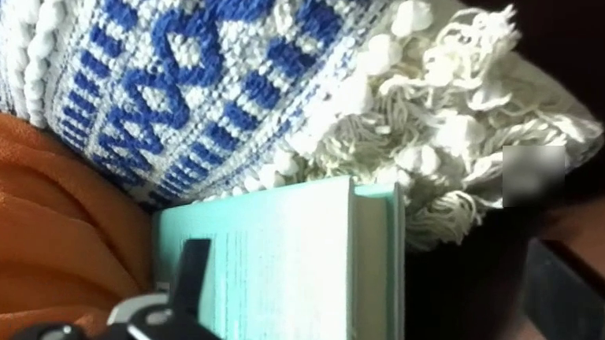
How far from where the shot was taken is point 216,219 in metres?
0.334

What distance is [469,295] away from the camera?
0.267 meters

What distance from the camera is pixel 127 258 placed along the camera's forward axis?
1.336 ft

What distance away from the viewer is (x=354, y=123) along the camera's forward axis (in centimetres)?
25.3

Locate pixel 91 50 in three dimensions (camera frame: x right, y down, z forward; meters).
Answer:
(-0.106, -0.060, 0.286)

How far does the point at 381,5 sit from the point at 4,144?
28.8cm

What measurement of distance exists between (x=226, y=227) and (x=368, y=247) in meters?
0.111

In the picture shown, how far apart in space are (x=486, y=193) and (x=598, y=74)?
0.088 metres

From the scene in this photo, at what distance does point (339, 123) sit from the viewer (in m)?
0.250

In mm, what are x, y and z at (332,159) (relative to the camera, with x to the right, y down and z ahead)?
(14, -5, 272)

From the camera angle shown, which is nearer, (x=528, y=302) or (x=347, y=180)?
(x=528, y=302)

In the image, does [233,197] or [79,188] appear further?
[79,188]

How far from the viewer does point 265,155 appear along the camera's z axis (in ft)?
0.954

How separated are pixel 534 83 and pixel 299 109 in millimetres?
95

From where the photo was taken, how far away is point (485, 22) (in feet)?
0.737

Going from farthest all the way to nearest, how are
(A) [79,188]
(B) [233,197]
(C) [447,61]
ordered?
(A) [79,188] → (B) [233,197] → (C) [447,61]

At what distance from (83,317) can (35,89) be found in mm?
144

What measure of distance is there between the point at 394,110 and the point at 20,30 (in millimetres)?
200

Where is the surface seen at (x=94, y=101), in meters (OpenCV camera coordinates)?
(-0.118, -0.039, 0.321)

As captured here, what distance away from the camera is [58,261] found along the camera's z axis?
0.365 meters

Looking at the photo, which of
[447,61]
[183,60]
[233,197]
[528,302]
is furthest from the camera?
[233,197]

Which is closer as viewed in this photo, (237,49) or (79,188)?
(237,49)

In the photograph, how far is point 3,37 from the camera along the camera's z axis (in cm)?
32.1
